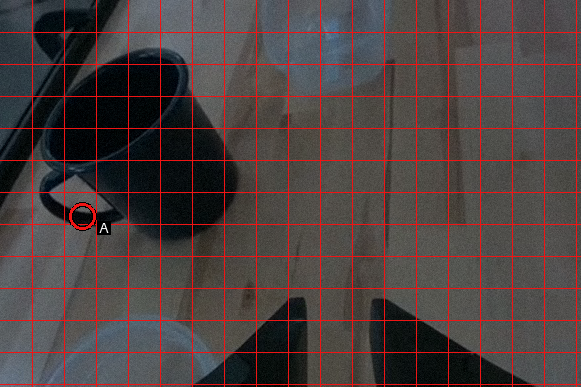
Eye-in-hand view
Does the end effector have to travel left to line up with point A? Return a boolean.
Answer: True
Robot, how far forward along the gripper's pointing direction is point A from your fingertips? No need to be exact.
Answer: Roughly 20 cm.
